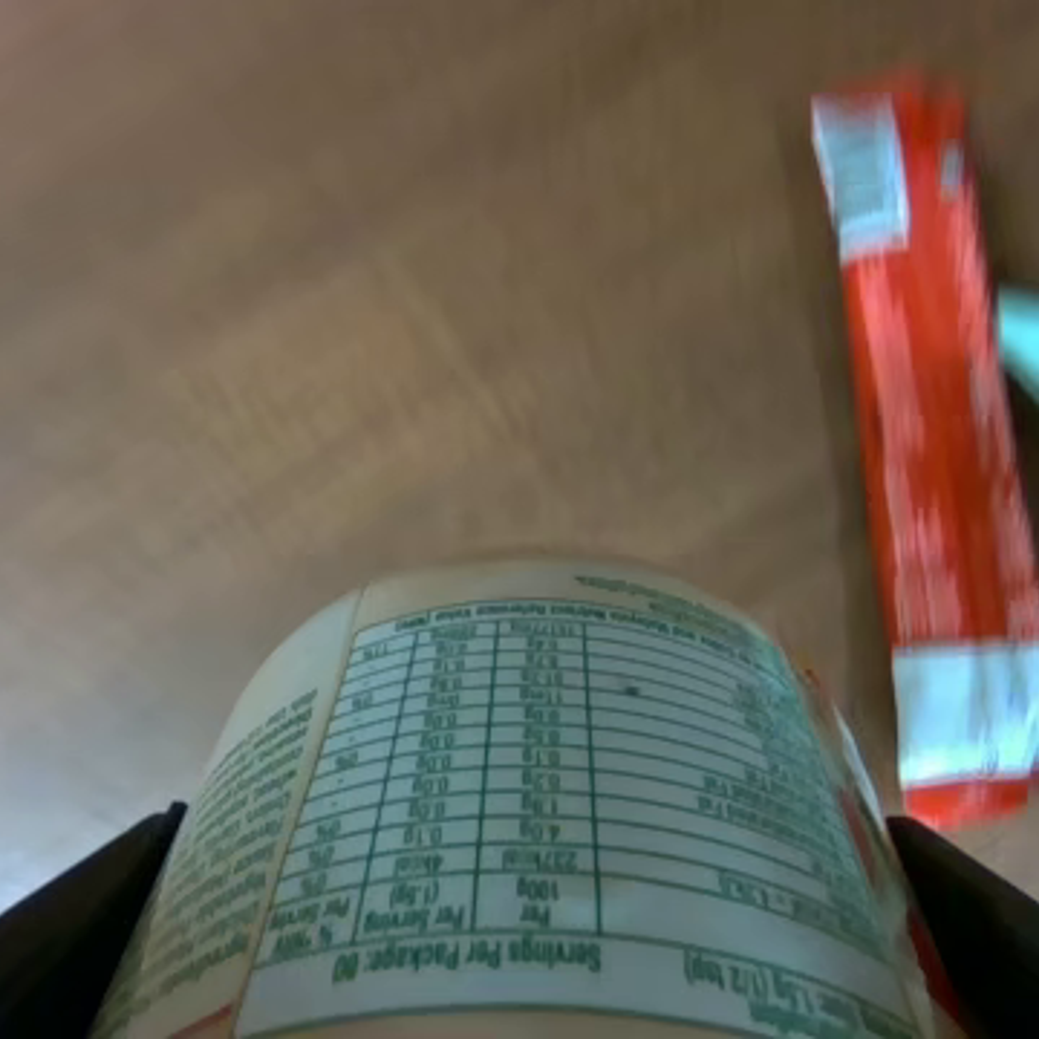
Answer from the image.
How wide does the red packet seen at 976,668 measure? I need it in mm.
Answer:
Around 27 millimetres, I'd say.
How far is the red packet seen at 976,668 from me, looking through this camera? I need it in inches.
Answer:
The camera is 6.7 inches from the red packet seen at 976,668.
